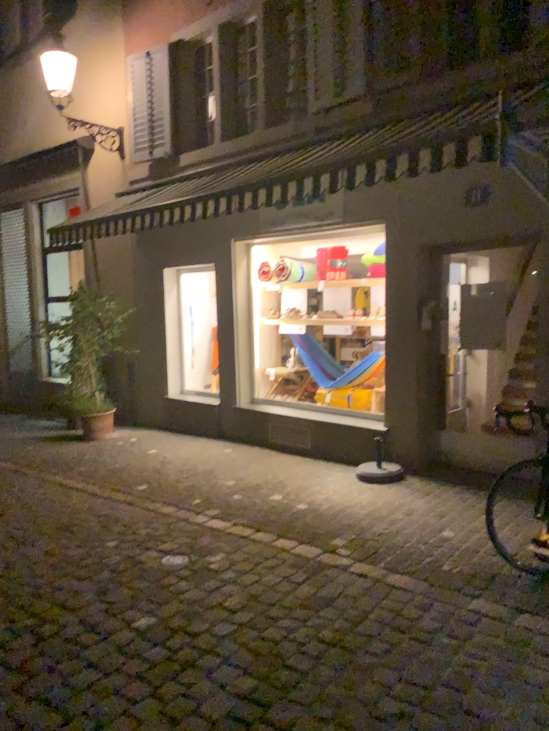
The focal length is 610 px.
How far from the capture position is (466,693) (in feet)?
8.40

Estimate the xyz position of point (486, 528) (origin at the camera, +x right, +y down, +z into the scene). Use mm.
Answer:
(1269, 1020, 3625)

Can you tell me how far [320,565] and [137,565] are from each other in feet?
3.88

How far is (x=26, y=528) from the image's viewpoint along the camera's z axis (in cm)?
462

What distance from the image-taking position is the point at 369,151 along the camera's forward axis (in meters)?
4.50

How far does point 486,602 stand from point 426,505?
1.46 meters

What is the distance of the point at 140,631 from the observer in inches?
123

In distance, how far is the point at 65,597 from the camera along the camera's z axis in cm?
352

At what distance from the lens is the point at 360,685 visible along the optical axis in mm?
2627

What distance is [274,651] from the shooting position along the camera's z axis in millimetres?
2910

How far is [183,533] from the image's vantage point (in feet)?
14.7

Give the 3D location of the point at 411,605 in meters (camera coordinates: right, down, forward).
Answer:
(0.76, 1.35, 3.32)

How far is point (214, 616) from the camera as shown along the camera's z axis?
325 cm

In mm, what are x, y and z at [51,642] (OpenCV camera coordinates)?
(-1104, 1420, 3025)
